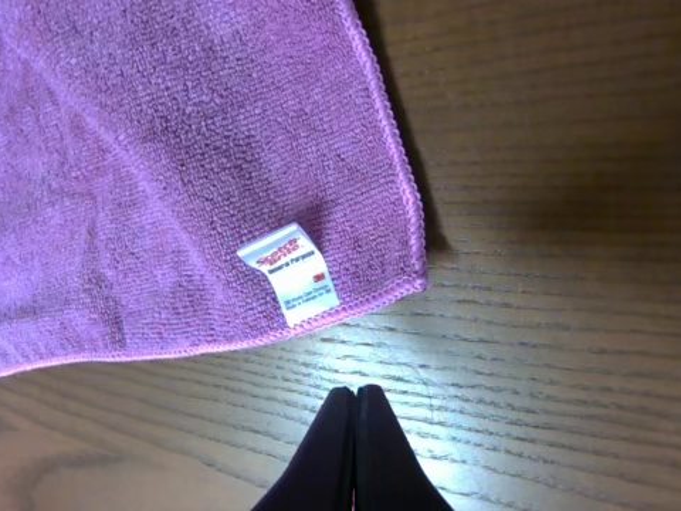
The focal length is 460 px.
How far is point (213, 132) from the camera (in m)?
0.148
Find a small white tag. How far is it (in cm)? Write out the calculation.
Pixel: (283, 254)
Edges: (266, 236), (321, 312)
Apparent size = sqrt((321 - 266)^2 + (312 - 236)^2) = 94 px
Actual size ≈ 3.0 cm
Distance from the camera = focal length * actual size / apparent size = 460 * 3.0 / 94 = 14.7 cm
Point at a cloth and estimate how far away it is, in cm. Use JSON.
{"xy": [135, 129], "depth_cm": 15.1}
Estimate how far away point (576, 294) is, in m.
0.129
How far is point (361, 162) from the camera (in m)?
0.141
